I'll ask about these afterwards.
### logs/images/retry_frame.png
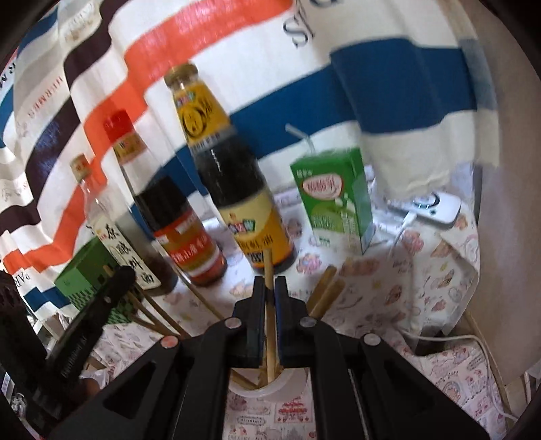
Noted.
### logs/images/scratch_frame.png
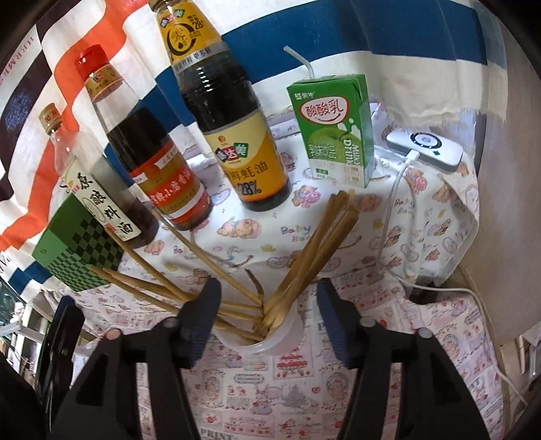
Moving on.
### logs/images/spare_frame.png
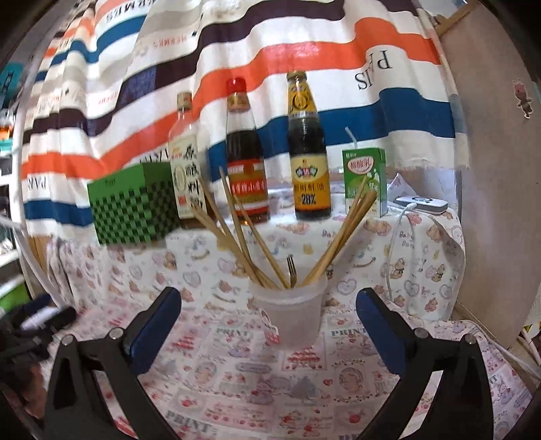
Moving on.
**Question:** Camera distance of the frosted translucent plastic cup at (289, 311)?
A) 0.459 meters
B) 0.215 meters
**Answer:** B

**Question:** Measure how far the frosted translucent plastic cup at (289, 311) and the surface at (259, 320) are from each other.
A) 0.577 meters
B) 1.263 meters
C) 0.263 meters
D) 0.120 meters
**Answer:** D

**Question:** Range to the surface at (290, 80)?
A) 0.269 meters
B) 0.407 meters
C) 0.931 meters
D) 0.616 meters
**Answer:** A

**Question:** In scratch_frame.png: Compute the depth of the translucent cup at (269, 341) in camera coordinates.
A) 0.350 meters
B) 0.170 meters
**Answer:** B

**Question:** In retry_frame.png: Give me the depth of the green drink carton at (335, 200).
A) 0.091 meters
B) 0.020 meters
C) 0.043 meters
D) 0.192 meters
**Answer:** D

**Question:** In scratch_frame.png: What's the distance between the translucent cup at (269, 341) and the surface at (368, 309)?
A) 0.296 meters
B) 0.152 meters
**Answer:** B

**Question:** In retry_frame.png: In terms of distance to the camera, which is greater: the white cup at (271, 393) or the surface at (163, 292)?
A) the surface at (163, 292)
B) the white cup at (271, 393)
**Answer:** A

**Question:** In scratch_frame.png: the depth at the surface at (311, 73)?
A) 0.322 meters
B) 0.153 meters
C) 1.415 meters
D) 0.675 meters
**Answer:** B

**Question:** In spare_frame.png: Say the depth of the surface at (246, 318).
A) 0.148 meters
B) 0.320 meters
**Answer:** B

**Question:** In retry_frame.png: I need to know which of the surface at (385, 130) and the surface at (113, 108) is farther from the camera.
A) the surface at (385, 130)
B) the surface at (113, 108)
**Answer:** B

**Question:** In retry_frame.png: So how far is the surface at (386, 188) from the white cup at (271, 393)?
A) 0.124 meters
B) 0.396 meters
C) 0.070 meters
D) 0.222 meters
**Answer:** D

